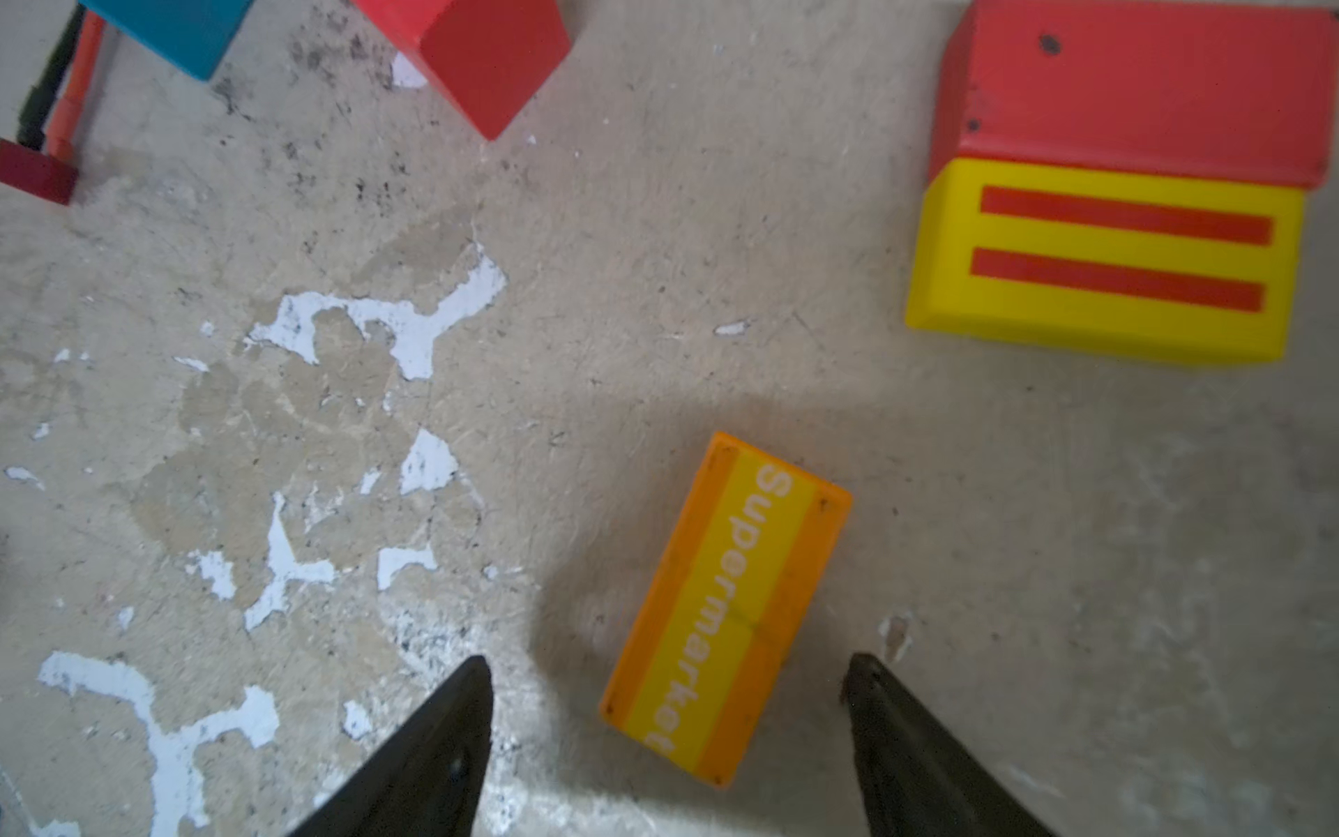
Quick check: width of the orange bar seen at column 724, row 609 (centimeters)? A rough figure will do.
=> 3 cm
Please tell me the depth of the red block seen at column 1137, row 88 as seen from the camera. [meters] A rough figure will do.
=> 0.08 m
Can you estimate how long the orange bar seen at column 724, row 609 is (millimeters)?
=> 58 mm
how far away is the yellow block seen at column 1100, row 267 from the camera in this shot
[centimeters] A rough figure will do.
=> 8 cm
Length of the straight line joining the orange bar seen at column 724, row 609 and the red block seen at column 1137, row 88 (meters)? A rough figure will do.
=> 0.11 m
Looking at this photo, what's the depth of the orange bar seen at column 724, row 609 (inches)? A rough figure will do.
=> 4 in
